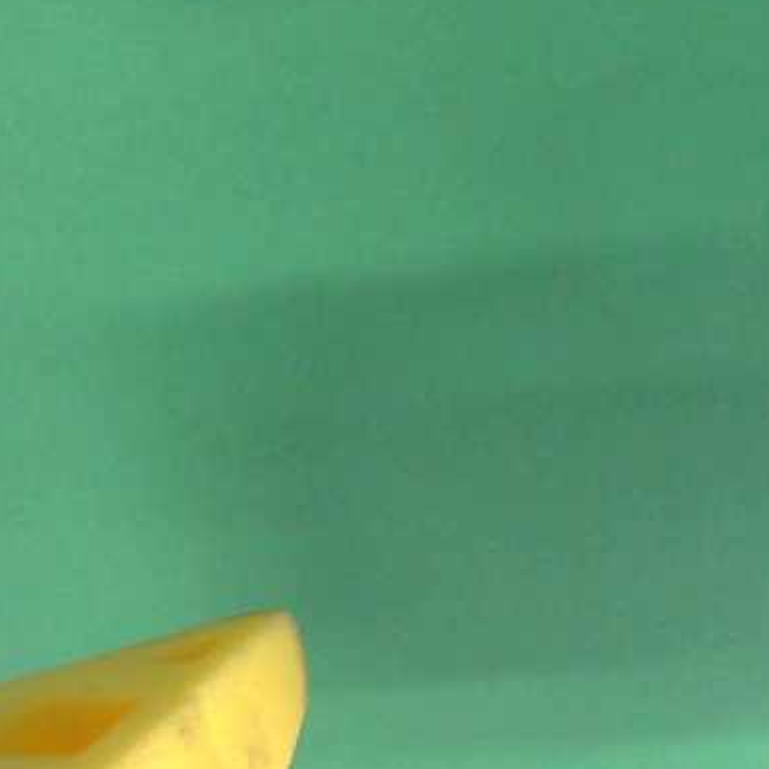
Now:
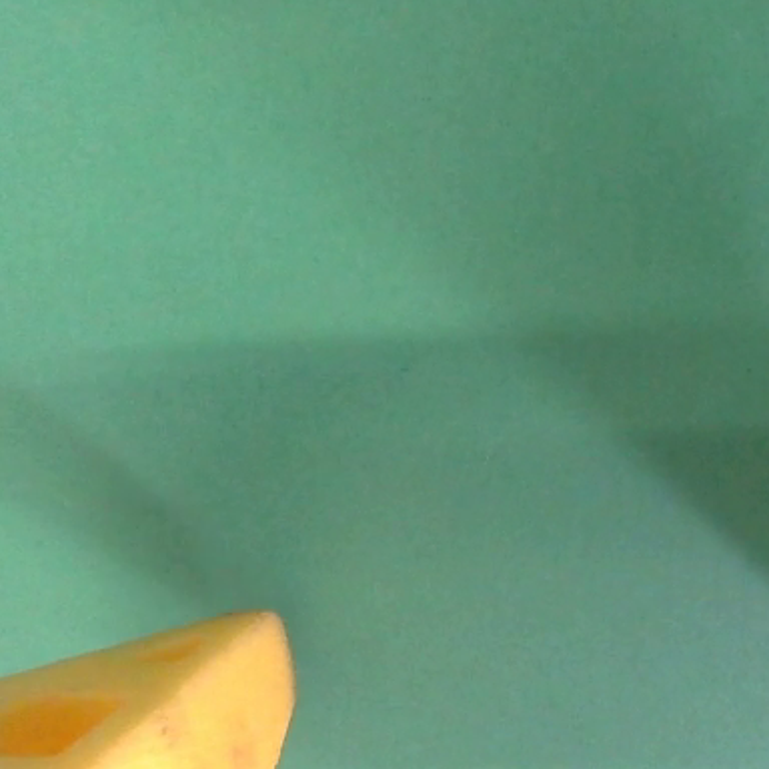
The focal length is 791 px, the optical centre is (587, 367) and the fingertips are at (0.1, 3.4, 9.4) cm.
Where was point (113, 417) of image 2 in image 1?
[143, 372]
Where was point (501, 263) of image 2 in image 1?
[472, 208]
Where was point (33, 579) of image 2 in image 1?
[77, 539]
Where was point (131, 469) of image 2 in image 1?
[162, 422]
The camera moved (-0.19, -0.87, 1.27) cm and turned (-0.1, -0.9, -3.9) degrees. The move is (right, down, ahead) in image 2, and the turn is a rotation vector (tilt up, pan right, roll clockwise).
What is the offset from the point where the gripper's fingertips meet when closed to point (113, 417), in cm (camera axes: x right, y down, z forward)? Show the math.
In image 1: (143, 372)
Lens distortion: small
Without the rotation = (143, 372) rotated by (0.1, 0.9, 3.9) degrees = (160, 341)
Parallax in y = 341 - 417 = -76 px
Pixels from centre = 341 - 367 = -26 px
Depth = (focal length · move down - pixels from centre · move ahead) / parallax = (791 · (-0.87) - (-26) · 1.27) / (-76) = (-688.17 - (-33.02)) / (-76) = -655.15 / (-76) = 8.6 cm
Right of the camera = (x - centre x) · depth / focal length = (113 - 587) · 8.6 / 791 = -5.2 cm
Down from the camera = (y - centre y) · depth / focal length = (417 - 367) · 8.6 / 791 = 0.5 cm
From the fingertips = (right, down, depth) - fingertips = (-5.2, 0.5, 8.6) - (0.1, 3.4, 9.4) = (-5.3, -2.9, -0.8) cm
Between the fingers? no
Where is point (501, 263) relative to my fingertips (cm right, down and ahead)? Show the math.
In image 1: (472, 208)
Lens distortion: small
Without the rotation = (472, 208) rotated by (0.1, 0.9, 3.9) degrees = (496, 200)
Parallax in y = 200 - 263 = -63 px
Pixels from centre = 200 - 367 = -167 px
Depth = (focal length · move down - pixels from centre · move ahead) / parallax = (791 · (-0.87) - (-167) · 1.27) / (-63) = (-688.17 - (-212.09)) / (-63) = -476.08 / (-63) = 7.6 cm
Right of the camera = (x - centre x) · depth / focal length = (501 - 587) · 7.6 / 791 = -0.8 cm
Down from the camera = (y - centre y) · depth / focal length = (263 - 367) · 7.6 / 791 = -1.0 cm
From the fingertips = (right, down, depth) - fingertips = (-0.8, -1.0, 7.6) - (0.1, 3.4, 9.4) = (-0.9, -4.4, -1.8) cm
Between the fingers? no
